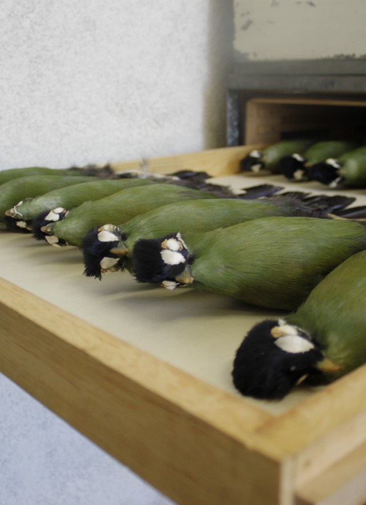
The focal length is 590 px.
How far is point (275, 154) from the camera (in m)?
1.549
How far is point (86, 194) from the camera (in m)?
0.852
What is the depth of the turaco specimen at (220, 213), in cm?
68.1
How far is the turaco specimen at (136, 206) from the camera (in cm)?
76.9
